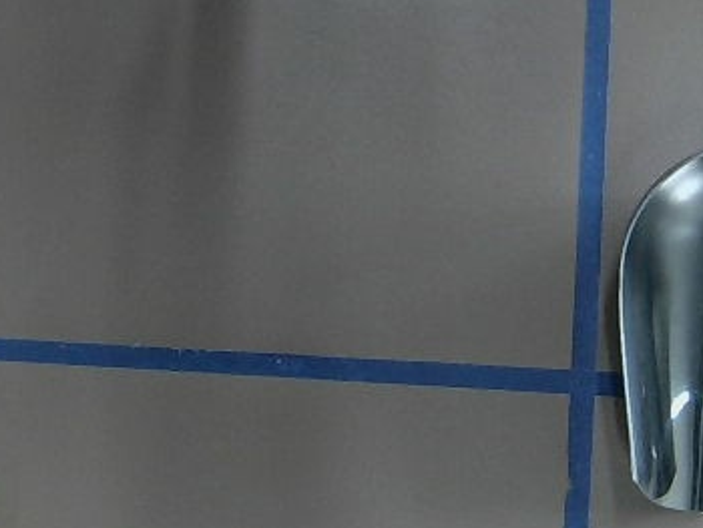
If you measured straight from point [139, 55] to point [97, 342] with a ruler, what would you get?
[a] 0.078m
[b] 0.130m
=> [b] 0.130m
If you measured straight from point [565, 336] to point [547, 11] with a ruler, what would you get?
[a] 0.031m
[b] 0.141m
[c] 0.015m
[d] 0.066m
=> [b] 0.141m
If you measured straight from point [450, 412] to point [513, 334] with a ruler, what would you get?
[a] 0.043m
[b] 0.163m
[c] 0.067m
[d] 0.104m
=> [a] 0.043m
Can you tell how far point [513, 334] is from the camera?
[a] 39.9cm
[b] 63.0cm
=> [a] 39.9cm
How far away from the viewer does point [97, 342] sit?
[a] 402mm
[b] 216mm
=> [a] 402mm
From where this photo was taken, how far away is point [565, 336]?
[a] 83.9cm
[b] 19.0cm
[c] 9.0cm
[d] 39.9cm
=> [d] 39.9cm
